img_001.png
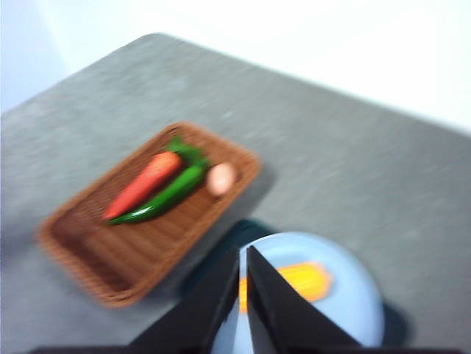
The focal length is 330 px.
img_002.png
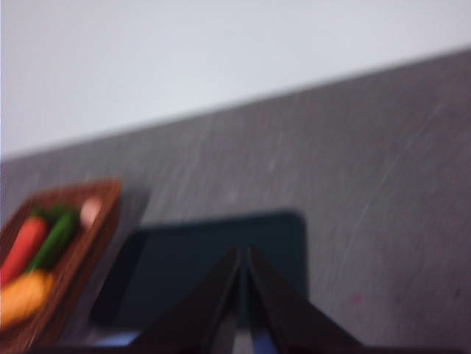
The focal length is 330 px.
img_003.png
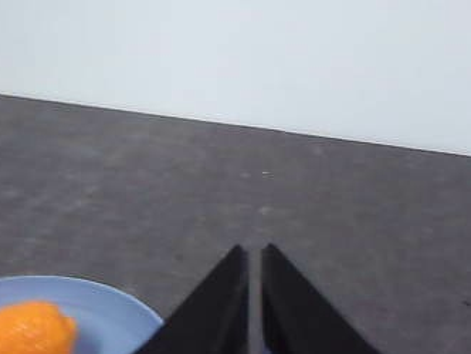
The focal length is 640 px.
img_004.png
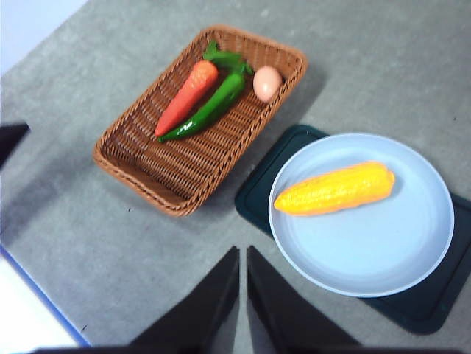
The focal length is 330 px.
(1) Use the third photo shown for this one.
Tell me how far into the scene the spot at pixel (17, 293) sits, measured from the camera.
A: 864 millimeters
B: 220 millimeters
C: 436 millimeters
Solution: C
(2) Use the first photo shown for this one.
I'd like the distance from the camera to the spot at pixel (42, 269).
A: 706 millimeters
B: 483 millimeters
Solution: B
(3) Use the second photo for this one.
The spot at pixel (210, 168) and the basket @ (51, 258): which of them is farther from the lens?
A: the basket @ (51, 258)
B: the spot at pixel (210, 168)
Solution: B
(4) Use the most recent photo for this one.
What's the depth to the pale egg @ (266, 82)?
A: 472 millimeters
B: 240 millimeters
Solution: A
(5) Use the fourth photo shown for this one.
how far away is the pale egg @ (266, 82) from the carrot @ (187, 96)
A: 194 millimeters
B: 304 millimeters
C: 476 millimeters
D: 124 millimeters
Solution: D
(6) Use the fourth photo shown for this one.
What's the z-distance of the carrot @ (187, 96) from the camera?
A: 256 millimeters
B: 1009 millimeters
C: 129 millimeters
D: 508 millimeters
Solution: D
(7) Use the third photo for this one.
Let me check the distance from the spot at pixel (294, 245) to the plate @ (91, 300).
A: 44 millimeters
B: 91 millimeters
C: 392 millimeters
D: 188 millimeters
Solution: D
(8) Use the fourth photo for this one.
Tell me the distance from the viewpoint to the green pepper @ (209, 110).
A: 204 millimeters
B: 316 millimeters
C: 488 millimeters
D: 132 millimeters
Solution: C
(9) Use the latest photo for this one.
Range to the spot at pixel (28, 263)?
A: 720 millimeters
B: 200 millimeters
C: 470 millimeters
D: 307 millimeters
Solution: C
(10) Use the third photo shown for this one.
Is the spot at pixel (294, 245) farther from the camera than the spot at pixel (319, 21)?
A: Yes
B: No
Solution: B
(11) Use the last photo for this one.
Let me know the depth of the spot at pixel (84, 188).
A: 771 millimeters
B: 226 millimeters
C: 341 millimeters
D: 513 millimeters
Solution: D
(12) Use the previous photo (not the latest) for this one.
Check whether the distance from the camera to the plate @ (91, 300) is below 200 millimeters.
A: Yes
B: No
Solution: B
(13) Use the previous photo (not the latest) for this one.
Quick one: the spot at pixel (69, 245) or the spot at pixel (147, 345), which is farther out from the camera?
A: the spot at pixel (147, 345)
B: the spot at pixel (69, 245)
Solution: B
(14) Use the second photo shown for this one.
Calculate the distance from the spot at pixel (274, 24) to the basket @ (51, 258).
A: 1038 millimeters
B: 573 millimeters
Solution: B
